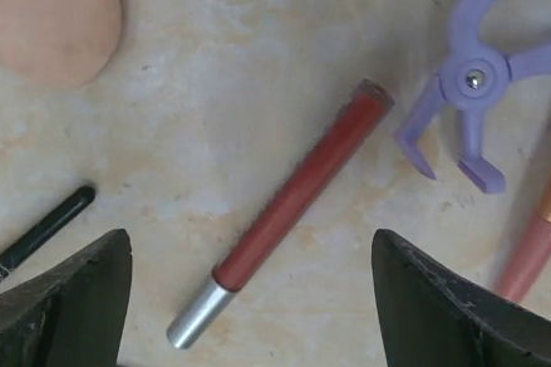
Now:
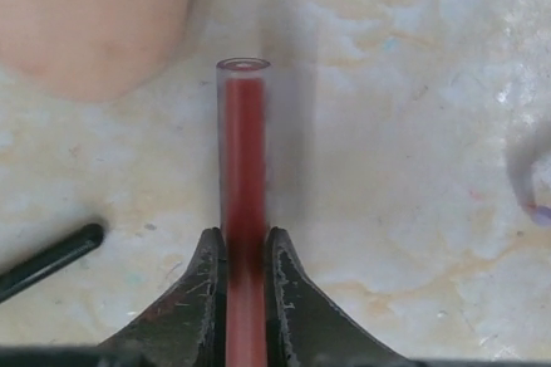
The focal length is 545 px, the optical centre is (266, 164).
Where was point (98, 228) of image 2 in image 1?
[89, 189]
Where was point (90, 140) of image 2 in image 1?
[76, 121]
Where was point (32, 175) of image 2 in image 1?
[41, 153]
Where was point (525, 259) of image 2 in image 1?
[412, 185]
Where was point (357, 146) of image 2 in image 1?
[260, 103]
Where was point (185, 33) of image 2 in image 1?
[125, 32]
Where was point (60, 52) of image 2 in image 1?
[40, 54]
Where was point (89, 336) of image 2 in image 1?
hidden
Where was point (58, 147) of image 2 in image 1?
[56, 129]
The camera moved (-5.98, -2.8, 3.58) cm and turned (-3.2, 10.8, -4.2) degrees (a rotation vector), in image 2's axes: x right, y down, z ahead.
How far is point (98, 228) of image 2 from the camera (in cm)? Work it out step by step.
Match in image 1: (89, 189)
Lens distortion: small
With the camera's turn undone = (89, 189) rotated by (3.2, -10.8, 4.2) degrees = (-34, 141)
Parallax in x = -34 - 98 = -132 px
Pixels from centre = -34 - 266 = -300 px
Depth = (focal length · move right - pixels from centre · move ahead) / parallax = (545 · (-5.98) - (-300) · 3.58) / (-132) = (-3259.1 - (-1074)) / (-132) = -2185.1 / (-132) = 16.6 cm
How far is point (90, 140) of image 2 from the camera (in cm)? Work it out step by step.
Match in image 1: (76, 121)
Lens distortion: small
With the camera's turn undone = (76, 121) rotated by (3.2, -10.8, 4.2) degrees = (-45, 66)
Parallax in x = -45 - 90 = -135 px
Pixels from centre = -45 - 266 = -311 px
Depth = (focal length · move right - pixels from centre · move ahead) / parallax = (545 · (-5.98) - (-311) · 3.58) / (-135) = (-3259.1 - (-1113.38)) / (-135) = -2145.72 / (-135) = 15.9 cm
